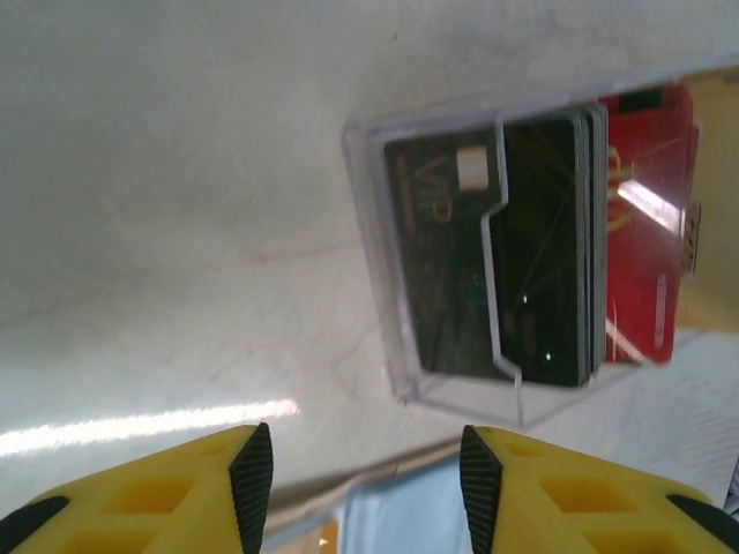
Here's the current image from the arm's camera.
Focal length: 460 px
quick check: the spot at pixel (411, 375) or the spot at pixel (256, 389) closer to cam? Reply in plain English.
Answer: Closer: the spot at pixel (256, 389)
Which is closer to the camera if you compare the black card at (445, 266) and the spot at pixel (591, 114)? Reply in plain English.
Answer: Pretty sure it's the spot at pixel (591, 114).
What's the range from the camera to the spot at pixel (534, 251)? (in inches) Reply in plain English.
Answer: Close to 5.0in.
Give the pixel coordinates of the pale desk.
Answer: (174, 231)
